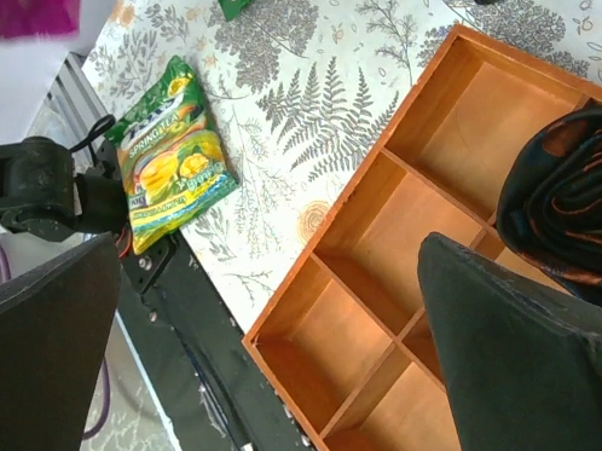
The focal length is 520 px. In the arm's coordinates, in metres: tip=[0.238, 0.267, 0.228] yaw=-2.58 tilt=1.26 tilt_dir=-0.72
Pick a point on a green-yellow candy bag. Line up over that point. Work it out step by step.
Green-yellow candy bag: pixel (178, 175)
Where the gripper would land: (515, 288)
Error right in the image ≈ -0.280 m
Error up in the image ≈ 0.117 m
Image right, in the arm's axes = (cos(yaw), sin(yaw)) = (cos(-2.58), sin(-2.58)) = (-0.846, -0.533)
Image up, in the arm's axes = (-sin(yaw), cos(yaw)) = (0.533, -0.846)
Move = error right · image right + error up · image up = -0.280 · (-0.846, -0.533) + 0.117 · (0.533, -0.846) = (0.299, 0.050) m
Target = tip + move = (0.238, 0.267) + (0.299, 0.050) = (0.537, 0.317) m
Distance to move = √(0.299² + 0.050²) = 0.303 m
Lined up already (within 0.02 m)? 0.303 ≥ 0.02, so no
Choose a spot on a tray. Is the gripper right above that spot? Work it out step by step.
Tray: pixel (339, 339)
Where the gripper would land: (515, 288)
Error right in the image ≈ -0.125 m
Error up in the image ≈ -0.030 m
Image right, in the arm's axes = (cos(yaw), sin(yaw)) = (cos(-2.58), sin(-2.58)) = (-0.846, -0.533)
Image up, in the arm's axes = (-sin(yaw), cos(yaw)) = (0.533, -0.846)
Move = error right · image right + error up · image up = -0.125 · (-0.846, -0.533) + (-0.030) · (0.533, -0.846) = (0.090, 0.092) m
Target = tip + move = (0.238, 0.267) + (0.090, 0.092) = (0.328, 0.359) m
Distance to move = √(0.090² + 0.092²) = 0.129 m
Lined up (within 0.02 m)? 0.129 ≥ 0.02, so no
